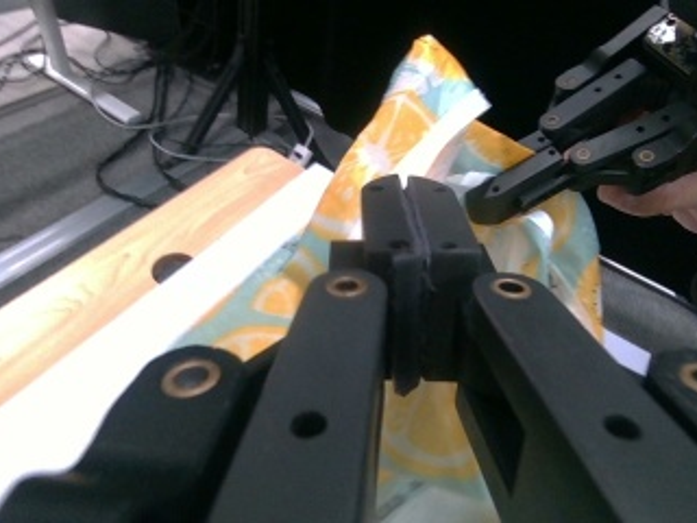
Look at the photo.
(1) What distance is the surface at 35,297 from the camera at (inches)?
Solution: approx. 18.9 inches
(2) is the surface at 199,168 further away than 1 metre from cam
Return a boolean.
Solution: true
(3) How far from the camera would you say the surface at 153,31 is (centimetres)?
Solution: approx. 175.0 centimetres
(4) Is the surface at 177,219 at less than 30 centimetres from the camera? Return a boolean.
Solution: false
